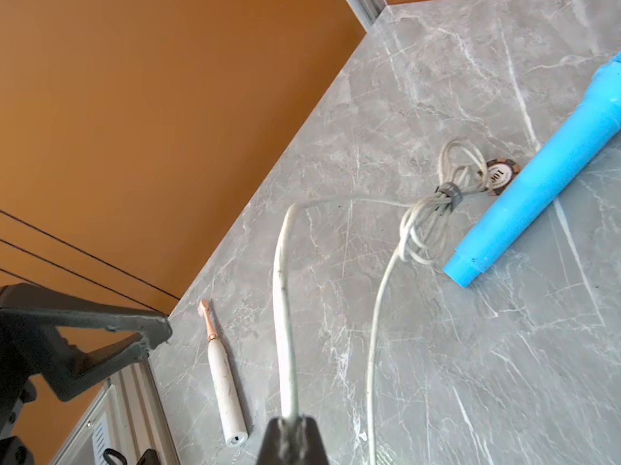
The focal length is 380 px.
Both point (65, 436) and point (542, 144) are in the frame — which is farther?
point (65, 436)

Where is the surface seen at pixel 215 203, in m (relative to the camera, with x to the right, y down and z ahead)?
(-0.174, -0.050, 0.677)

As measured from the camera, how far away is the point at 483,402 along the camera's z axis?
0.30 meters

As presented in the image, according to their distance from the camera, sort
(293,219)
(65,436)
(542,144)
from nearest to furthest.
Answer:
(542,144), (293,219), (65,436)

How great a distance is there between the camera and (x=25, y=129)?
496 millimetres

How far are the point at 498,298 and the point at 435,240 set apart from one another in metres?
0.08

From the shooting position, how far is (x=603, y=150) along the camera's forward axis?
0.34 metres

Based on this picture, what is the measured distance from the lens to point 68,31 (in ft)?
1.59

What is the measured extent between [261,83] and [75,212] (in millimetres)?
356

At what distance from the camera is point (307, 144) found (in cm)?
61.9

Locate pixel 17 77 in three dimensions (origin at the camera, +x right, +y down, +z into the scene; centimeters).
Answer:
(-38.3, -18.9, 47.2)

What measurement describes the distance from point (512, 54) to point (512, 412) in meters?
0.36

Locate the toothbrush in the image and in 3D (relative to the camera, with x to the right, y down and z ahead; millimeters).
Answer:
[225,390], at (-102, 175, 451)

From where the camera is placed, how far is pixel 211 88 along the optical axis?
606 mm

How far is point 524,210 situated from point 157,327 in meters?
0.30

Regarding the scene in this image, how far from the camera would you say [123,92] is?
21.37 inches

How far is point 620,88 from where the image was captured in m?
0.31

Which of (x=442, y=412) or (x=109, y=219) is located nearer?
(x=442, y=412)
